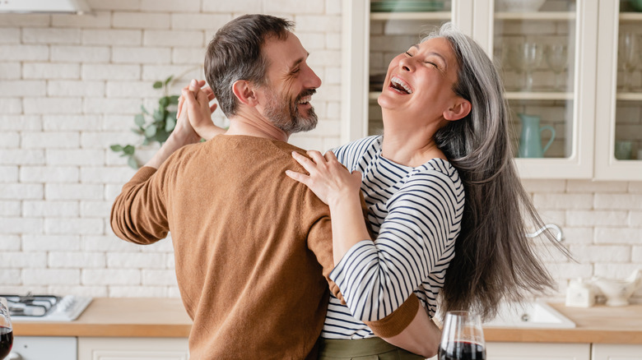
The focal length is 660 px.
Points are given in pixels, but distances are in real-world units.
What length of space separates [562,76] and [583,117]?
0.20 meters

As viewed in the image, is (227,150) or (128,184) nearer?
(227,150)

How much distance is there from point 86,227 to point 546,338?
213 centimetres

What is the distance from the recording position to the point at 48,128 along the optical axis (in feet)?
10.3

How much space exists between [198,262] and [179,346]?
140cm

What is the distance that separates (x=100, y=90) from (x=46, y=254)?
2.73 feet

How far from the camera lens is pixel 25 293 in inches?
126

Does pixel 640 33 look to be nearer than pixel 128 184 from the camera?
No

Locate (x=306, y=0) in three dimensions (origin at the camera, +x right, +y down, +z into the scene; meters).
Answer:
(-0.07, -0.85, 3.13)

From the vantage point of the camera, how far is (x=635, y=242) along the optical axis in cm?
322

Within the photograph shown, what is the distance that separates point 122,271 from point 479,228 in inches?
84.1

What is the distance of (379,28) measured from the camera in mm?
2779

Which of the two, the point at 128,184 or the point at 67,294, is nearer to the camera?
the point at 128,184

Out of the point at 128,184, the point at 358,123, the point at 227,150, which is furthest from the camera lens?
the point at 358,123

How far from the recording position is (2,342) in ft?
4.26

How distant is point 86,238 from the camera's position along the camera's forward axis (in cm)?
319

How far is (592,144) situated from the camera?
281 centimetres

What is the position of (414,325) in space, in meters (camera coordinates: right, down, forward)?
(0.19, 0.30, 1.36)

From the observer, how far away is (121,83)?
3.14m

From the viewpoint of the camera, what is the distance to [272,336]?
1362 mm

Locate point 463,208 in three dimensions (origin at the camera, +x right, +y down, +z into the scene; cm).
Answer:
(33, 7, 153)

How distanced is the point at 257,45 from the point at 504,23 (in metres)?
1.67

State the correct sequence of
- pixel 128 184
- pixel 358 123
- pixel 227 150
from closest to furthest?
pixel 227 150
pixel 128 184
pixel 358 123
